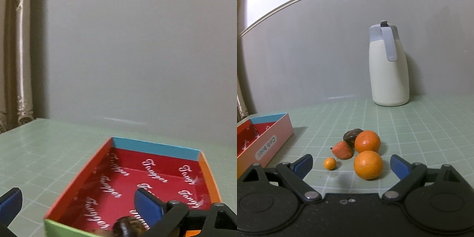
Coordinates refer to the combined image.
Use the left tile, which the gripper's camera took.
> Which one is more in the foreground, the dark brown fruit near <127, 227> or the red cardboard box near <195, 154>?
the dark brown fruit
> Which sits closer to the camera, the spot at pixel <214, 223> or the spot at pixel <148, 106>, in this frame?
the spot at pixel <214, 223>
> What's the z-distance of the spot at pixel <95, 0> from the camera? Round it.
62 centimetres
> what is distance of the spot at pixel <191, 55> to the camera
Round it.
57 centimetres
> Depth reading at the spot at pixel <38, 203>? Round it.
24 centimetres
> Please give distance of the dark brown fruit near <127, 227> from the spot at pixel <165, 137>. Round it.
44 centimetres
